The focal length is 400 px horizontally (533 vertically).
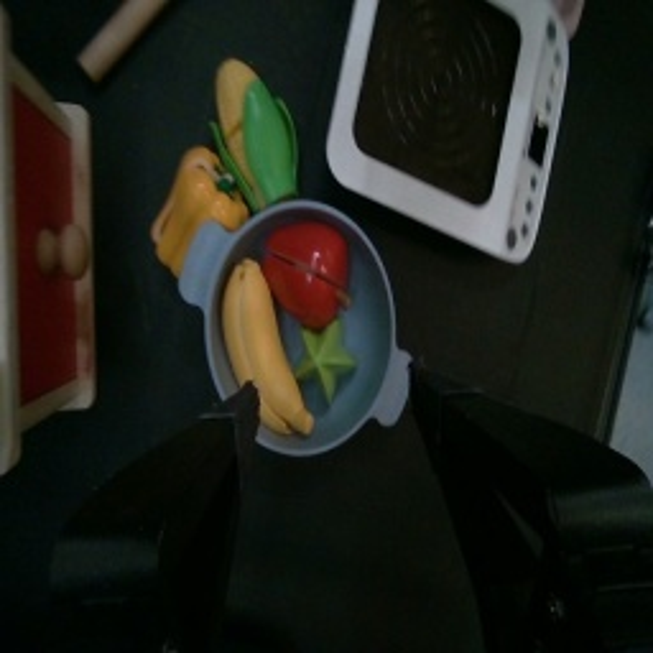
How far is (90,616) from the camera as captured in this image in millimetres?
68

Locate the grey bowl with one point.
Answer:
[378, 286]

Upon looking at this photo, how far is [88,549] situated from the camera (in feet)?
0.23

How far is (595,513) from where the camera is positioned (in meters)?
0.07

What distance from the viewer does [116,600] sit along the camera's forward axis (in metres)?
0.07

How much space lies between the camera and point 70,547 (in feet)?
0.23

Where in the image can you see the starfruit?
(327, 360)

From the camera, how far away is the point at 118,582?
0.224 feet

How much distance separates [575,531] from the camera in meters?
0.07

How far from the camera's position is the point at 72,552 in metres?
0.07
